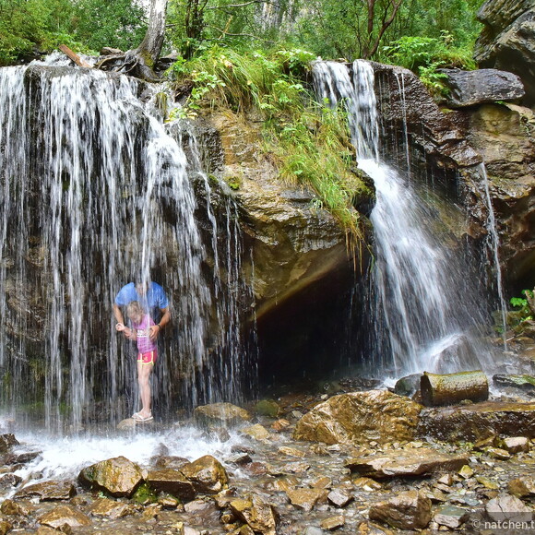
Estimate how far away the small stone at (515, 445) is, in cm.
450.4
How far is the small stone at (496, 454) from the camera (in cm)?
445.3
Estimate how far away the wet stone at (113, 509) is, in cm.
389.3
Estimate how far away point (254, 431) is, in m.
5.725
